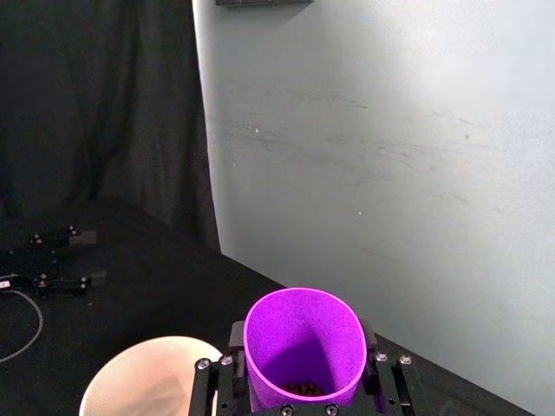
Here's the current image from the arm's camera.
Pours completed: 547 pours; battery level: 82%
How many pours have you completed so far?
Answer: I have completed 547 pours.
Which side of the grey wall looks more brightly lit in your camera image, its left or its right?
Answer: The right side
Depth of the surface at (540,302) minus depth of the cup at (303,333)? I need it in inches.
Answer: 17.6 in
Estimate depth: the surface at (266,99). I need it in inches.
Answer: 33.7 in
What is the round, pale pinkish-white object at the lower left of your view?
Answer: A bowl
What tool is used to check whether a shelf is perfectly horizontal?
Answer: A spirit level
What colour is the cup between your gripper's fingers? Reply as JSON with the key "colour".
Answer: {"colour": "purple"}
